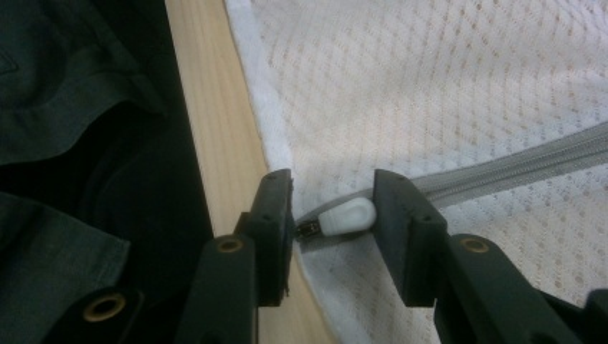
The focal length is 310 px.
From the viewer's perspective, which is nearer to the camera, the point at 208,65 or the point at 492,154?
the point at 492,154

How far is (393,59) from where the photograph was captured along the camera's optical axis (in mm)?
135

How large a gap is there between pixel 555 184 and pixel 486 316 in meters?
0.095

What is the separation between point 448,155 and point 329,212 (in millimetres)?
56

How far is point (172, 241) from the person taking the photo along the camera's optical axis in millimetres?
169

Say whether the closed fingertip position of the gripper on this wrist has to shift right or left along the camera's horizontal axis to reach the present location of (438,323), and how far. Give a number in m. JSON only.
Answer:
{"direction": "right", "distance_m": 0.021}

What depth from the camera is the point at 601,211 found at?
0.112 metres

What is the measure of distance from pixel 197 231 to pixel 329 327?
0.299ft

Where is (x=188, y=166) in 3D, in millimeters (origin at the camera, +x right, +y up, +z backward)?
(-66, 3, -178)

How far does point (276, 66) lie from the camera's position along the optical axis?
140 millimetres

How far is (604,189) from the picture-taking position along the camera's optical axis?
0.373ft

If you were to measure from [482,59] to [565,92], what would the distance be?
34 millimetres

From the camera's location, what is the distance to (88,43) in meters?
0.199

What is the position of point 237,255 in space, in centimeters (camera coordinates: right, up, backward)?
(-1.3, -1.7, -6.3)

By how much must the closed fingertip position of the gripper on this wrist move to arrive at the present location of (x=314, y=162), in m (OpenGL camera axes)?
(-0.004, 0.010, -0.014)

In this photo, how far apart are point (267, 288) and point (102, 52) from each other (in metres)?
0.202

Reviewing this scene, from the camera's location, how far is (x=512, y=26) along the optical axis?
0.441ft

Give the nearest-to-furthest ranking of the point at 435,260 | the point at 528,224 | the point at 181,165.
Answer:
1. the point at 435,260
2. the point at 528,224
3. the point at 181,165

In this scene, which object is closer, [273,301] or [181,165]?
[273,301]

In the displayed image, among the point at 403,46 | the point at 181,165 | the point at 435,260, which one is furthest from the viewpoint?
the point at 181,165

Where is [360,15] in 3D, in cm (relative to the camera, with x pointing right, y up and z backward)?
(2.6, 7.2, -14.3)

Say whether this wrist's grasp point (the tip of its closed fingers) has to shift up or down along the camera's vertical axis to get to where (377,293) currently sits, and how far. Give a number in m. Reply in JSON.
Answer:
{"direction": "down", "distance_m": 0.038}

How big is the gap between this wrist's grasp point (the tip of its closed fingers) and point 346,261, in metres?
0.029

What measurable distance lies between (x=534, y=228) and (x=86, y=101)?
0.231 metres

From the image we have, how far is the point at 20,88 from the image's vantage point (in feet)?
0.578

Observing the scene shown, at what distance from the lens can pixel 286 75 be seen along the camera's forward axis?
138 mm

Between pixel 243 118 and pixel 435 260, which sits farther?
pixel 243 118
